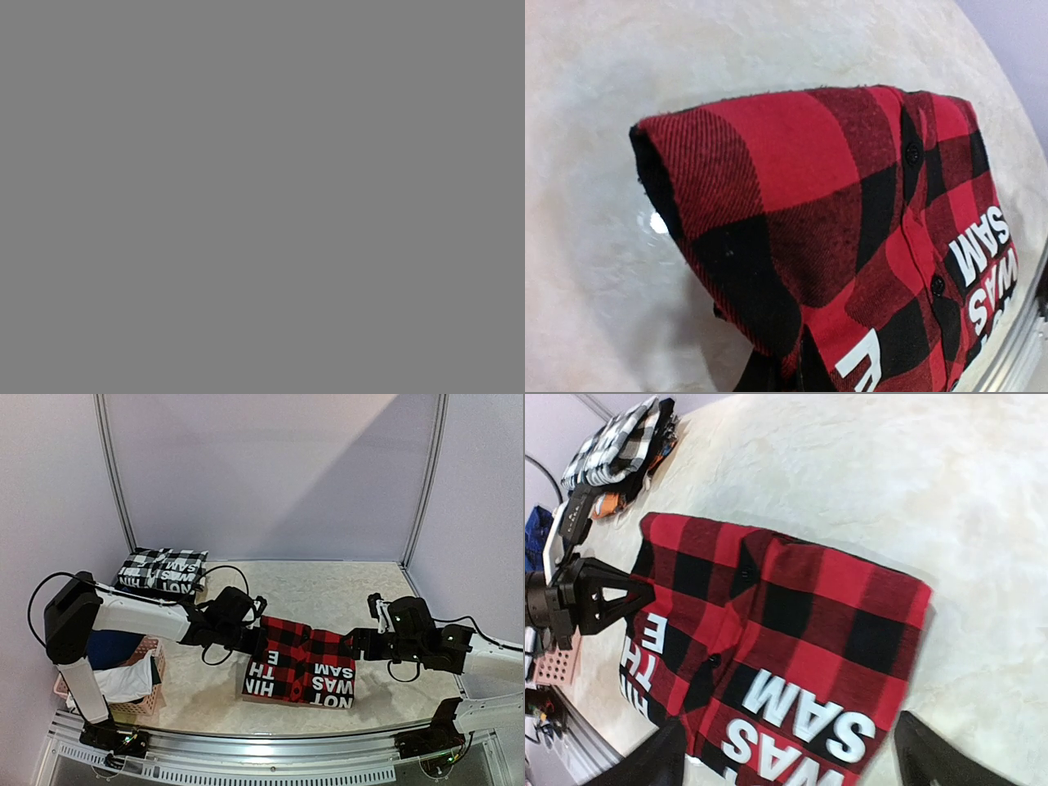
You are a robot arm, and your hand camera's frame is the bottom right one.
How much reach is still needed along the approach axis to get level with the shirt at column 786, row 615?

13.0 cm

